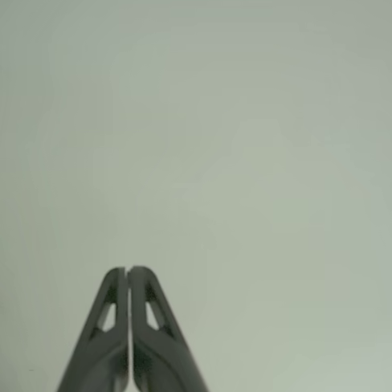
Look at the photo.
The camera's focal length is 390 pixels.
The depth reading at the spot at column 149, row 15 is 63 centimeters.
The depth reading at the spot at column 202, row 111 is 69 centimeters.
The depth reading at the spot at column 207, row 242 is 79 centimeters.
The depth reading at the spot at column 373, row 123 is 75 centimeters.
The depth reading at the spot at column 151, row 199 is 74 centimeters.
